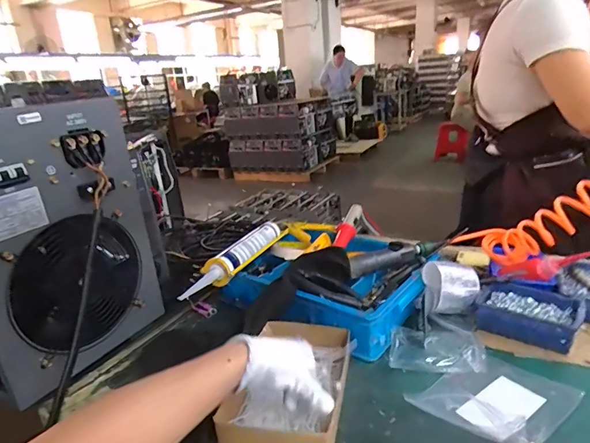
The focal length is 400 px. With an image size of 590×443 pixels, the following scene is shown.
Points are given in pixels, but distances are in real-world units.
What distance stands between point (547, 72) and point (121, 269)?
38.75 inches

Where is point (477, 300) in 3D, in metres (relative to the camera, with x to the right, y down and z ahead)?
(0.315, 0.136, 0.698)

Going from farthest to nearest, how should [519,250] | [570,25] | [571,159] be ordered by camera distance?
1. [571,159]
2. [570,25]
3. [519,250]

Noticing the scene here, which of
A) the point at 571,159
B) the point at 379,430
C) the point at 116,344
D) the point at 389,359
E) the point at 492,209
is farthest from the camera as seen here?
the point at 492,209

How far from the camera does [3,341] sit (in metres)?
0.526

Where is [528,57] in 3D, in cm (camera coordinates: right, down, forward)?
(53.5, -37.6, 93.0)

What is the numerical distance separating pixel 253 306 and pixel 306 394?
25.2 cm

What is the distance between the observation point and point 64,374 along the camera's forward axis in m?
0.586

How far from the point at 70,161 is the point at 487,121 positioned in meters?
0.991

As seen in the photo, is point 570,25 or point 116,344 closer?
point 116,344

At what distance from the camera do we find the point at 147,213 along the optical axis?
86.5 centimetres

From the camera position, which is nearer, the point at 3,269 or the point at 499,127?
the point at 3,269

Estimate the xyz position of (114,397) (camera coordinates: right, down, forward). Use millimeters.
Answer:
(-158, 154, 355)

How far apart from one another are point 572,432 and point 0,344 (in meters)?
0.713

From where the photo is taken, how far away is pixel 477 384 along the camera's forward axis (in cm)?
56.6

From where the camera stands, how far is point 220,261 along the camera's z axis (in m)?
0.715

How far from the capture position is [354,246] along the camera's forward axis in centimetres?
89.8

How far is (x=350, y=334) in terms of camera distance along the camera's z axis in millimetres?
638

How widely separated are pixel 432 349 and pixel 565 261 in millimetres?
274

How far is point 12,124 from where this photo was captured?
1.686 feet

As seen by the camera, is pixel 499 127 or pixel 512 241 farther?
pixel 499 127

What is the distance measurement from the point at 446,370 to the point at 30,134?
0.666 m

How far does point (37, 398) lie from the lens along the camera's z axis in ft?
1.854
